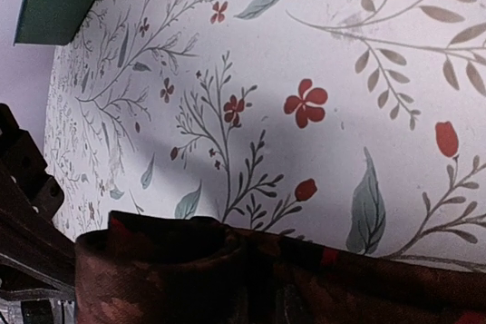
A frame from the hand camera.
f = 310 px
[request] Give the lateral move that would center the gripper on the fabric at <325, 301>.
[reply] right: 2.0 centimeters
